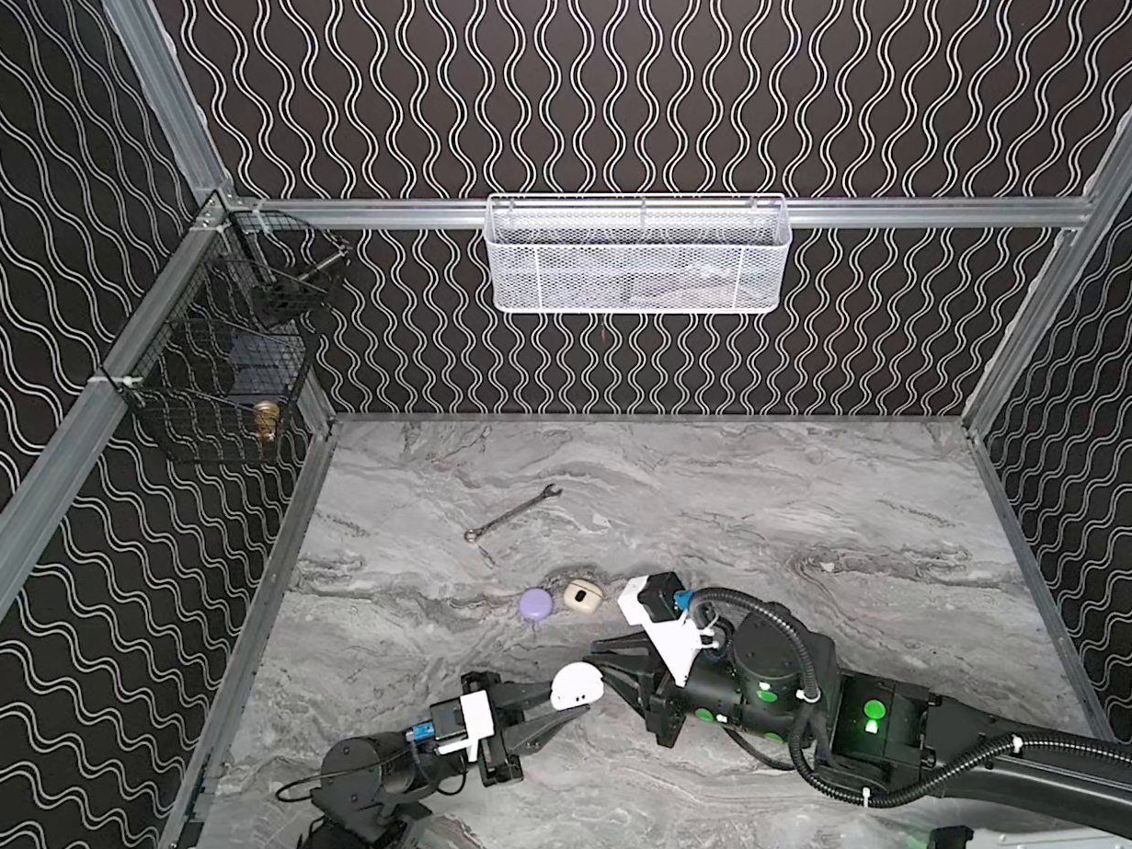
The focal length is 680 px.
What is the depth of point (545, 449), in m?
1.19
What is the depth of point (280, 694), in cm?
91.1
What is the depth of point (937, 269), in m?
1.04
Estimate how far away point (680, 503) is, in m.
1.11
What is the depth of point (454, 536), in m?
1.07
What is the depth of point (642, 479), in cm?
114.7
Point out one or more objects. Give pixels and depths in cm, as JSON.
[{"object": "purple earbud case", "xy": [535, 602], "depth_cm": 98.0}, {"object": "black wire basket", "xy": [232, 363], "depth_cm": 92.7}, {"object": "white mesh basket", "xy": [653, 254], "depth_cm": 103.6}, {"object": "silver wrench", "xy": [469, 535], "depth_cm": 106.9}]
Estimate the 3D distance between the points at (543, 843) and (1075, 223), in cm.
107.1
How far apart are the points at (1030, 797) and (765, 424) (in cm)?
83.1
